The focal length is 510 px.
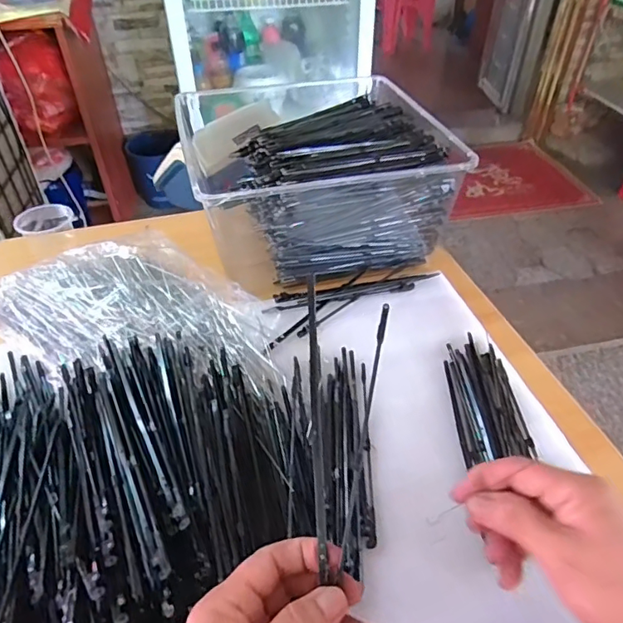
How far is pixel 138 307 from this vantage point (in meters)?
0.516

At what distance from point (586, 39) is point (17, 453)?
277.8cm

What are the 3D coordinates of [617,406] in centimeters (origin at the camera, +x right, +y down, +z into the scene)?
(81.7, 25.4, 135.1)

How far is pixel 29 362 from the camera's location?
494 millimetres

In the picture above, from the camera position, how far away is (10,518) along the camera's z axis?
34.1 centimetres

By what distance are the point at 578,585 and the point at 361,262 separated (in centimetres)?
40.8

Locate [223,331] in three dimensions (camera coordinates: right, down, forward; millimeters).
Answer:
(-89, 21, 510)

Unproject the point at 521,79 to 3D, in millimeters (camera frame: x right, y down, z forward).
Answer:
(1044, -1156, 2519)

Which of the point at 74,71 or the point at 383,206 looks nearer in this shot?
the point at 383,206

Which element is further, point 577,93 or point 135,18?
point 577,93

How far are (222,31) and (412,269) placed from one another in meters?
1.455

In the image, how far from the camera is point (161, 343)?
469 millimetres

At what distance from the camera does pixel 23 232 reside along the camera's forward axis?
590 mm

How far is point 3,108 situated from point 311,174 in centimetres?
98.1

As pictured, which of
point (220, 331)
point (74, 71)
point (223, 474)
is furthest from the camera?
point (74, 71)

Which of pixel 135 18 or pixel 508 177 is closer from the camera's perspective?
pixel 135 18

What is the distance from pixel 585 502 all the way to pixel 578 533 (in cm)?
1.6

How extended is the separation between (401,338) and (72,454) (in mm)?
319

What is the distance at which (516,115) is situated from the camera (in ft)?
8.553

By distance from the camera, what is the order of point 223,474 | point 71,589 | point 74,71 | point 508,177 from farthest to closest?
point 508,177
point 74,71
point 223,474
point 71,589

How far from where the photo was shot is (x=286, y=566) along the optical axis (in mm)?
274

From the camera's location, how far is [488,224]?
194.5 cm

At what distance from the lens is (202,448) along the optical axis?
382mm
